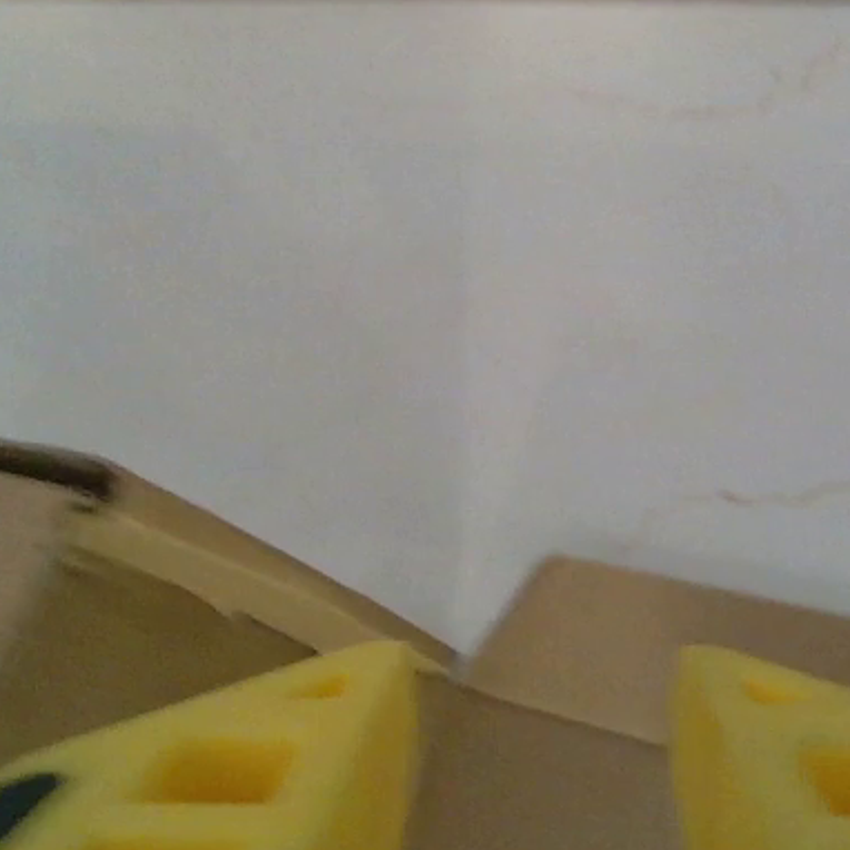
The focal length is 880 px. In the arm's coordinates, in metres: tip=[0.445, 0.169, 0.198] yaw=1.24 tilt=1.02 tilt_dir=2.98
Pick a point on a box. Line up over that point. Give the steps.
Box: pixel (43, 599)
Where the gripper would land: (709, 805)
Offset right in the image ≈ -0.094 m
Offset up in the image ≈ 0.022 m
Image right, in the arm's axes = (cos(yaw), sin(yaw)) = (cos(1.24), sin(1.24)) = (0.325, 0.946)
Image up, in the arm's axes = (-sin(yaw), cos(yaw)) = (-0.946, 0.325)
Move = offset right * image right + offset up * image up = -0.094 * (0.325, 0.946) + 0.022 * (-0.946, 0.325) = (-0.051, -0.082) m
Goal = tip + move = (0.445, 0.169) + (-0.051, -0.082) = (0.394, 0.087) m
Length of the move = sqrt((-0.051)^2 + (-0.082)^2) = 0.097 m
Lined up to begin with (within 0.02 m)? 0.097 >= 0.02, so no
